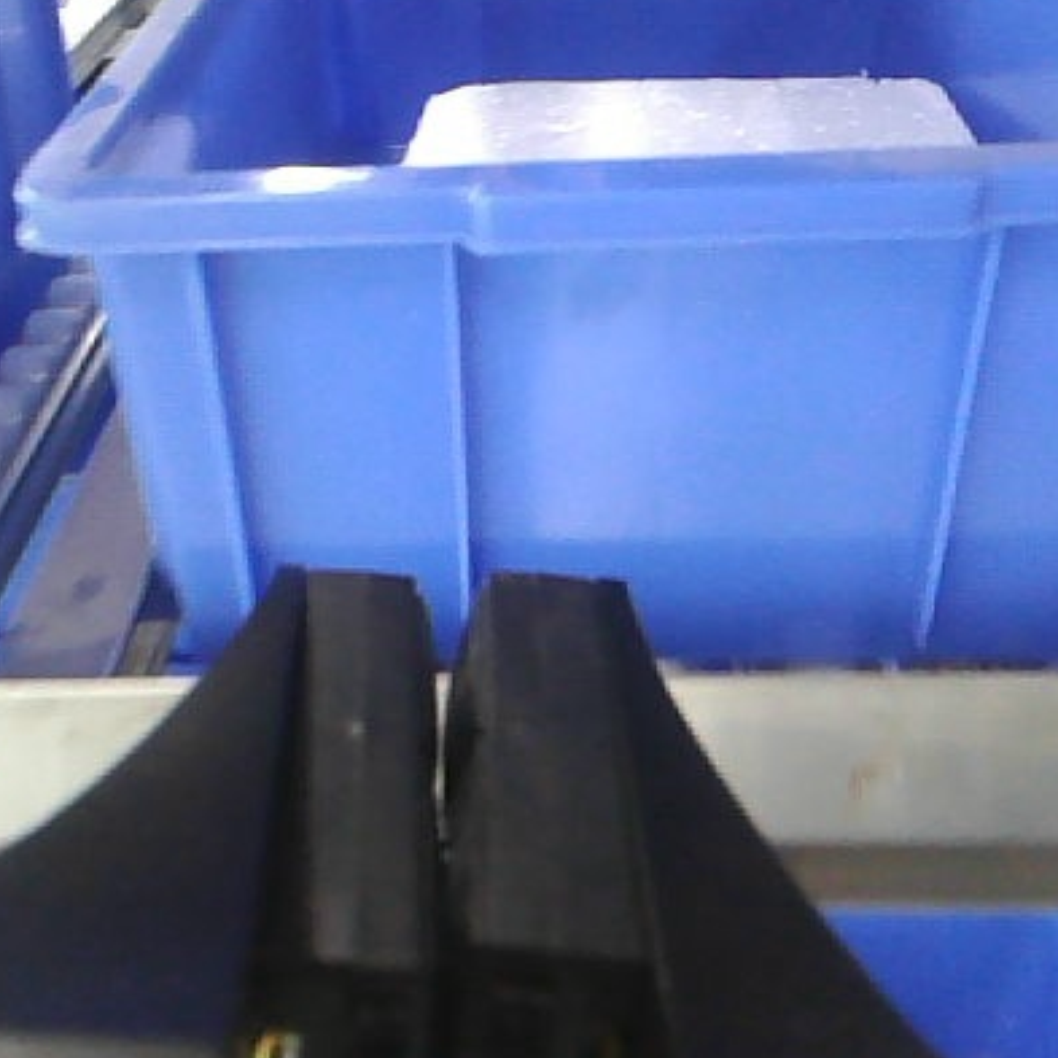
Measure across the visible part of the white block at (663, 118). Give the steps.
Real size ≈ 24.1 cm
Opposite edges: (417, 127), (958, 109)
Apparent size = √((958 − 417)² + (127 − 109)²) = 541 px
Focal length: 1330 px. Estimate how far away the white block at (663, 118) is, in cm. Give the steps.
Distance = focal length × real size ÷ apparent size = 1330 × 24.1 ÷ 541 = 59.2 cm
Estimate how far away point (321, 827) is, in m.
0.087
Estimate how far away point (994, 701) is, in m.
0.392
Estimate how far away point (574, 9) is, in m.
0.757
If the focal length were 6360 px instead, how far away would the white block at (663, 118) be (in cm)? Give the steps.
Distance = focal length × real size ÷ apparent size = 6360 × 24.1 ÷ 541 = 283.3 cm
